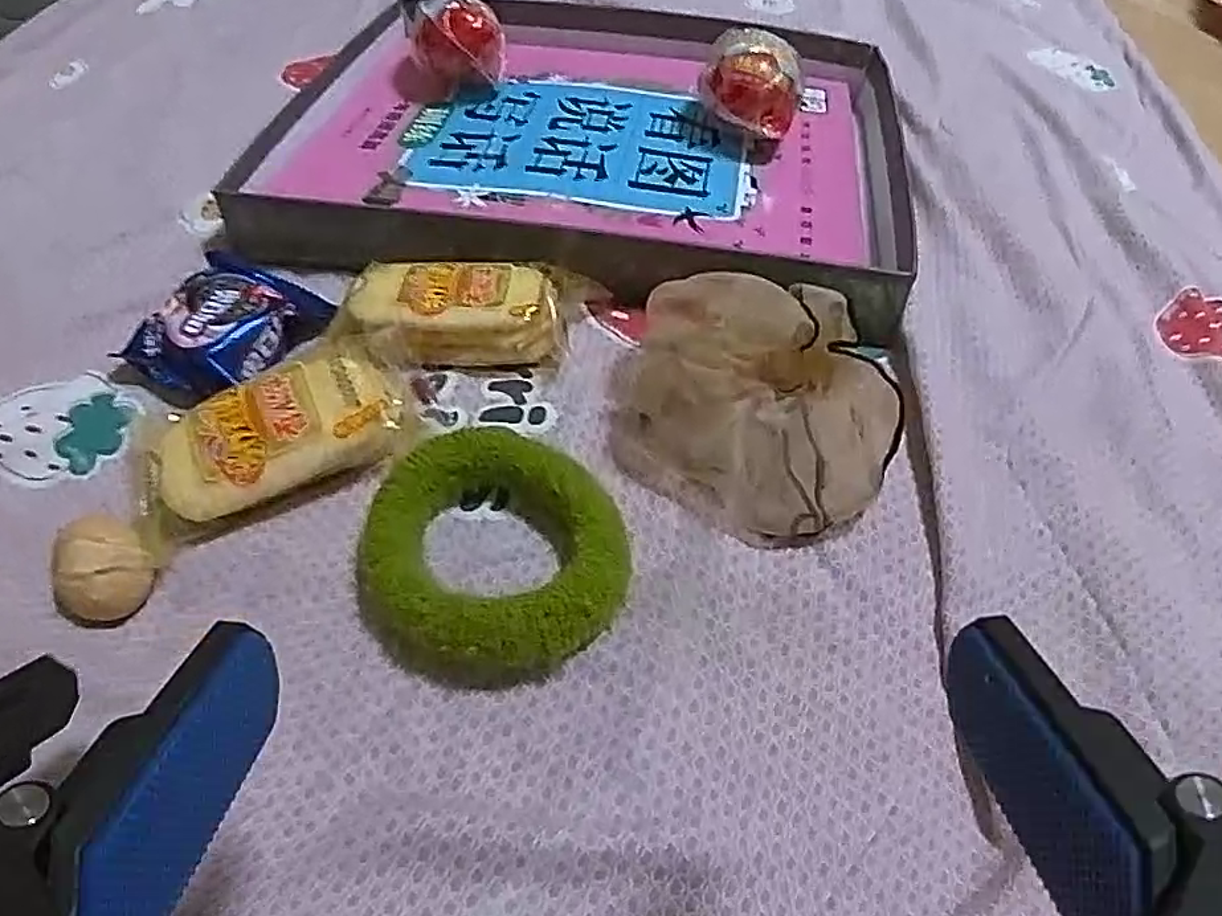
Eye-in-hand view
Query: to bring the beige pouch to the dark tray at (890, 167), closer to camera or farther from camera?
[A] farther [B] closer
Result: [A]
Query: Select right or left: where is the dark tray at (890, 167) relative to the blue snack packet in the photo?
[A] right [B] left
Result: [A]
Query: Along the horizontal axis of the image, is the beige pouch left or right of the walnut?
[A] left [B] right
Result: [B]
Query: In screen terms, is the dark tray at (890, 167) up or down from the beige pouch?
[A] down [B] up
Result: [B]
